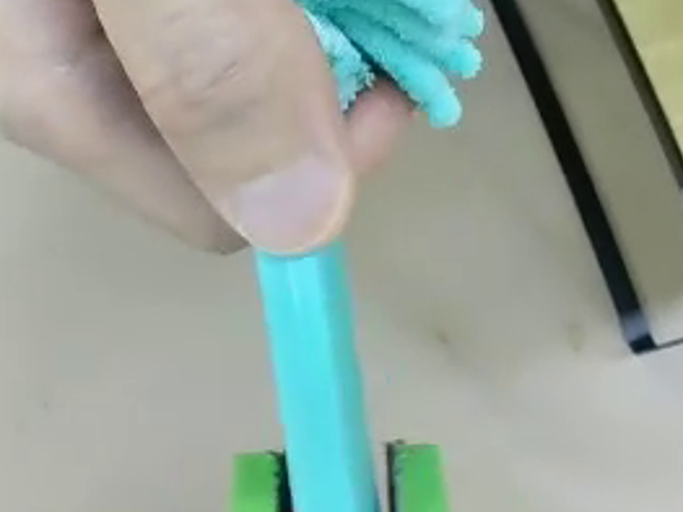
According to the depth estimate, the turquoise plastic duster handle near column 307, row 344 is twelve centimetres from the camera.
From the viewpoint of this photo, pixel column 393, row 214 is forty-three centimetres away.
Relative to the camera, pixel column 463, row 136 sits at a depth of forty-three centimetres.
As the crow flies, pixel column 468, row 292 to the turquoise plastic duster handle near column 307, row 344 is thirty centimetres.
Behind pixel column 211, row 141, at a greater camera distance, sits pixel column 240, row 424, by thirty-one centimetres.
